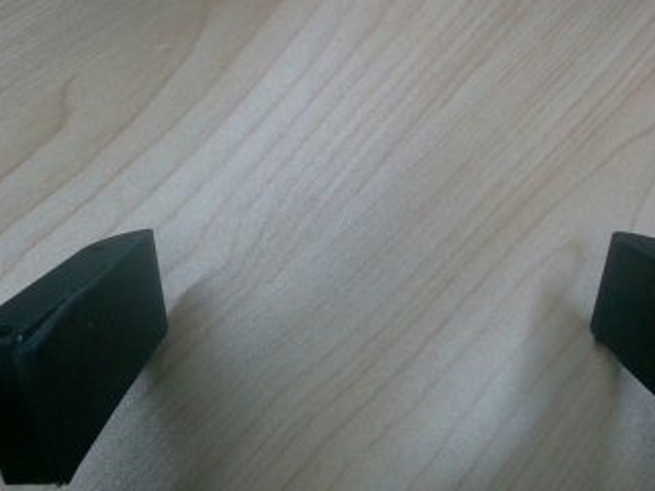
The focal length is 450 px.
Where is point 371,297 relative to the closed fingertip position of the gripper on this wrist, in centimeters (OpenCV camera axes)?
(-0.1, 0.7, 0.7)

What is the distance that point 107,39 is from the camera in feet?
0.536

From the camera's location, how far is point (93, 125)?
147 millimetres

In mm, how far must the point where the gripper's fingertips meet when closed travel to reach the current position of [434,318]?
19

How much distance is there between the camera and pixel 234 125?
0.476 feet

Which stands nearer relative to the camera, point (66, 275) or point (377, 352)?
point (66, 275)

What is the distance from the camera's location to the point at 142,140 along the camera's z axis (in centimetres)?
14.4

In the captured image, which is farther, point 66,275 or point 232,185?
point 232,185

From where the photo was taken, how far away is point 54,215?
0.133 m

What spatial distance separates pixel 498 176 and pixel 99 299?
0.113m

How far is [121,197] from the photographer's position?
13.5cm

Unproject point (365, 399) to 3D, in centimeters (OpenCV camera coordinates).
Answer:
(0.9, 3.8, 10.9)

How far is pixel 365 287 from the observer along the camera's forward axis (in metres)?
0.121

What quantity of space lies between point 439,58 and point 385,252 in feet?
0.255

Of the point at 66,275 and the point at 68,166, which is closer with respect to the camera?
the point at 66,275

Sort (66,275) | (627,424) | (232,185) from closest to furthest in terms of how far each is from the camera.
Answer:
1. (66,275)
2. (627,424)
3. (232,185)

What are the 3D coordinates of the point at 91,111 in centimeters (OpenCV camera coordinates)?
(-7.8, -4.5, 15.0)

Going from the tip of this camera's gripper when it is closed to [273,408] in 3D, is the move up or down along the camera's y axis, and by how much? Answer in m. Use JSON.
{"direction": "down", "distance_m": 0.032}

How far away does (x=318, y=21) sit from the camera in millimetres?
164

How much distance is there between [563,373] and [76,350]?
0.353 feet

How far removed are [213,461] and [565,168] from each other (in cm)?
12.9

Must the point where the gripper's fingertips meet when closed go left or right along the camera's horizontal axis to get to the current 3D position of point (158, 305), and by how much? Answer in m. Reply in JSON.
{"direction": "left", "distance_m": 0.047}

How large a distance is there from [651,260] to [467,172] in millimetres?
65

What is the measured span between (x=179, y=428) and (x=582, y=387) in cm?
10.0

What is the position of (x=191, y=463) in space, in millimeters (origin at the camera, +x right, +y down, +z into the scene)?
(-32, 51, 105)

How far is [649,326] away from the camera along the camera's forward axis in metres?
0.079

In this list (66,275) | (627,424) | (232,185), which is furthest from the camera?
(232,185)
